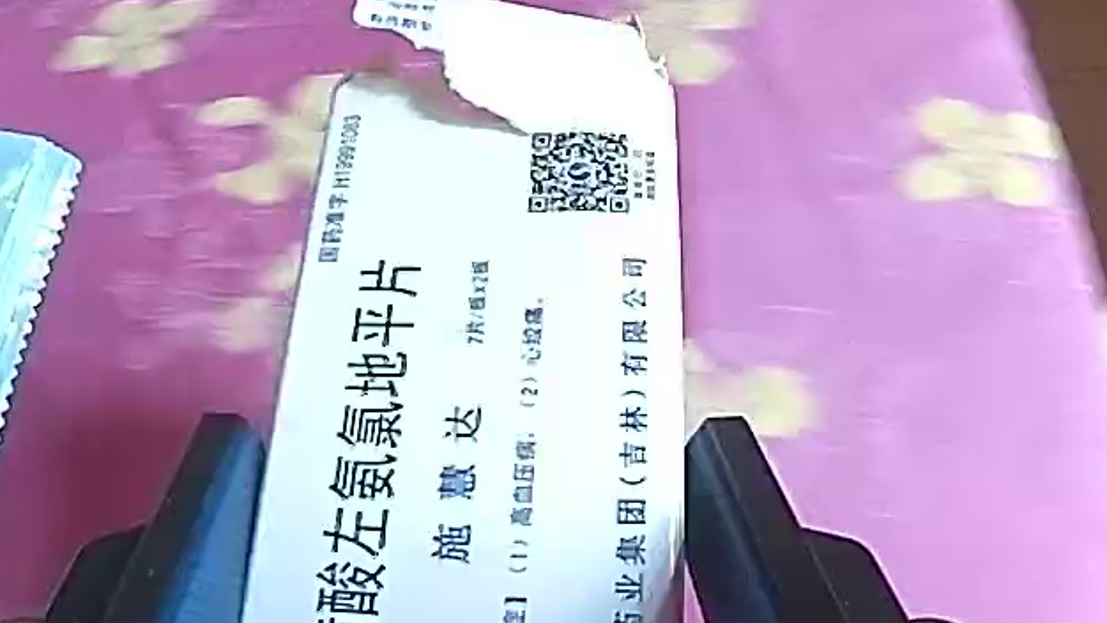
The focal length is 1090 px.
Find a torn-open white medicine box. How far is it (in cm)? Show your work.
Location: (497, 461)
Endpoints: (264, 462), (684, 519)
Apparent size = sqrt((684 - 264)**2 + (519 - 462)**2) = 424 px
Physical size ~ 4.4 cm
Depth = focal length * physical size / apparent size = 1090 * 4.4 / 424 = 11.3 cm
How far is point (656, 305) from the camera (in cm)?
11.9
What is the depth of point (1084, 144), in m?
0.75
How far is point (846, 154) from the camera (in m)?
0.23
